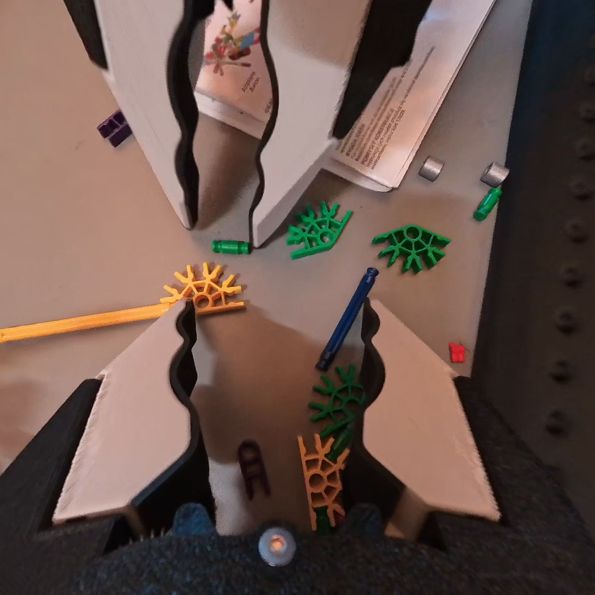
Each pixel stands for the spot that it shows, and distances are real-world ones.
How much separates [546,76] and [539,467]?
0.208m

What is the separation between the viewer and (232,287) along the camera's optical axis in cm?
15.5

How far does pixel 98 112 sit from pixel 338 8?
14.9 centimetres

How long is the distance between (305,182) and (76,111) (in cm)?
13.9

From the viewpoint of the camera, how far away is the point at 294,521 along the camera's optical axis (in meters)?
0.132

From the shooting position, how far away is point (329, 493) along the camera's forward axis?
13.5 centimetres

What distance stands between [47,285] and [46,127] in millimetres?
85

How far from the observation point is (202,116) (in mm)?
186

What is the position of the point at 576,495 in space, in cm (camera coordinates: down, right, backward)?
(7.9, 10.9, -12.6)

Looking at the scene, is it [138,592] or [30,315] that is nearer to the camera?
[138,592]

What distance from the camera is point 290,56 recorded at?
0.320 feet

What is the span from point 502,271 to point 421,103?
9.0 centimetres

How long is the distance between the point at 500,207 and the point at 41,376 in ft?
0.779

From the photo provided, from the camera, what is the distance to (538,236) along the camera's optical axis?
16.1cm

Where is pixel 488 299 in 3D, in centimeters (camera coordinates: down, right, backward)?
(0.3, 9.2, -16.5)

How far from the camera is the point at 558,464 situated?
129 millimetres

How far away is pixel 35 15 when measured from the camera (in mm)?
195

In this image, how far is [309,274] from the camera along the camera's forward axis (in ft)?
0.542

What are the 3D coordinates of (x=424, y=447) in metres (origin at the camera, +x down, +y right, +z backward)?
(0.033, 0.027, -0.069)
